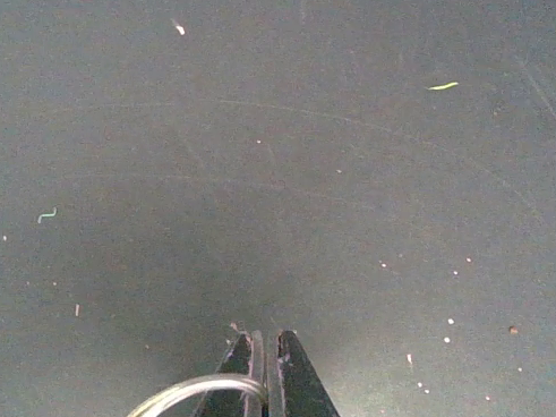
Q1. Not the pixel distance, the real one: how far is the spot at 58,111 from the spot at 392,253 (m)? Leave out the unit.
A1. 0.294

Q2. From the camera, how far is the spot at 194,160 (m)? Leave out the unit.
A2. 0.350

Q3. Can you tell if the spot at 459,245 is more than 0.2 meters away from the camera? (yes/no)
A3. yes

